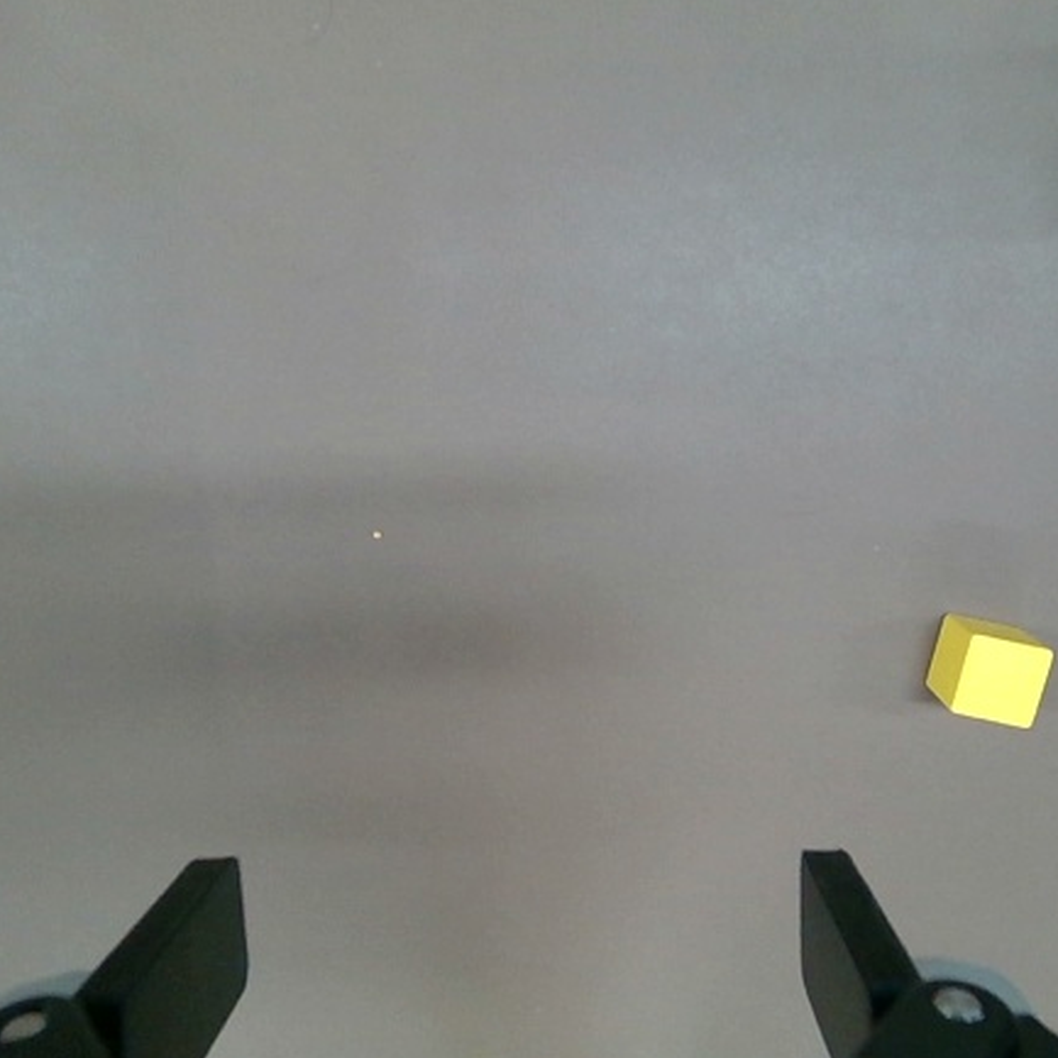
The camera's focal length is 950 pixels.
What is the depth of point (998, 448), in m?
0.57
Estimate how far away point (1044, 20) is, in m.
0.53
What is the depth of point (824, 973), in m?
0.15
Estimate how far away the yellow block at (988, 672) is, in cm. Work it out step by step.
Physical size: about 5.5 cm
Edge pixels: (976, 716), (1001, 627)
Size in the image = sqrt((1001 - 976)^2 + (716 - 627)^2) = 92 px
Depth = focal length * physical size / size in the image = 950 * 5.5 / 92 = 56.8 cm
